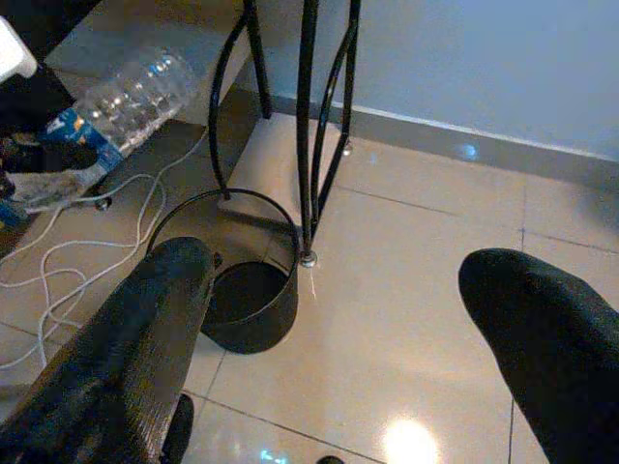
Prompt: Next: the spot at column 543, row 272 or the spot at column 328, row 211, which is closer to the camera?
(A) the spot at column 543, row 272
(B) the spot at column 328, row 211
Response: (A)

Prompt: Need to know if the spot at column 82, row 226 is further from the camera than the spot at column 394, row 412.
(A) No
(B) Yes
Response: (B)

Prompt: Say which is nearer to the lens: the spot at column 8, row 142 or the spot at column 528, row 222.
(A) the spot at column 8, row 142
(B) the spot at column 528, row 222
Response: (A)

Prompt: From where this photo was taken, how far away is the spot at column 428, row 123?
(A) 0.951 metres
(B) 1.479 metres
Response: (A)

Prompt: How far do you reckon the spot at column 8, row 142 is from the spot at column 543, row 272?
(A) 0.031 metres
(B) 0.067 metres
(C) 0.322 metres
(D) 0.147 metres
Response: (C)

